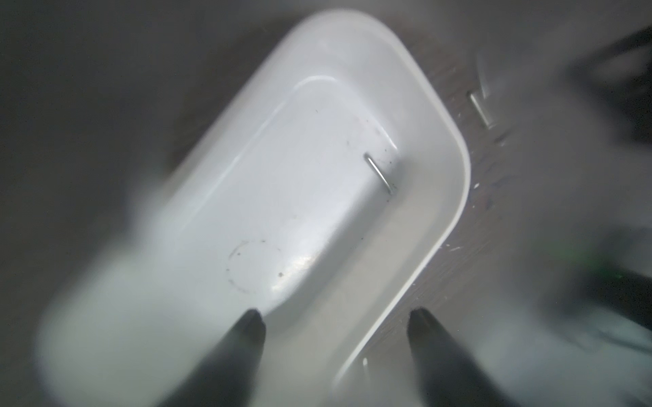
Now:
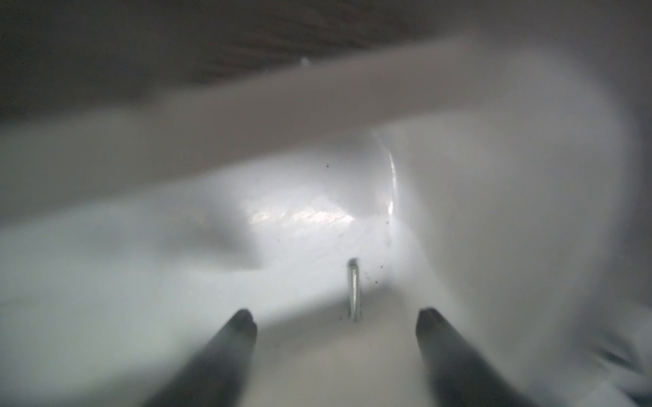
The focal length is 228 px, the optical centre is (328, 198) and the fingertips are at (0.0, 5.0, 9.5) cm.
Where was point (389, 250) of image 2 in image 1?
[381, 136]
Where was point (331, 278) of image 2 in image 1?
[362, 174]
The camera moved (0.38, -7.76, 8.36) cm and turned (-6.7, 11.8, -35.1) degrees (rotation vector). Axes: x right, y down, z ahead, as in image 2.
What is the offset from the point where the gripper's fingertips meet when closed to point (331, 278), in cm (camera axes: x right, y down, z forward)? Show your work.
In image 1: (362, 174)
Lens distortion: small
Corrected for the turn = (362, 174) rotated by (6.7, -11.8, 35.1) degrees = (333, 159)
Disparity in y = 159 − 278 = -119 px
Pixels from centre = 159 − 198 = -39 px
Depth = (focal length × move down − pixels from centre × move ahead) / disparity = (228 × (-7.76) − (-39) × 8.36) / (-119) = (-1769.28 − (-326.04)) / (-119) = -1443.24 / (-119) = 12.1 cm
Right of the camera ≈ 0.2 cm
Down from the camera ≈ 4.0 cm
From the fingertips = (right, down, depth) − fingertips = (0.2, 4.0, 12.1) − (0.0, 5.0, 9.5) = (0.2, -1.0, 2.6) cm
If I closed now, would that point be between the fingertips? no
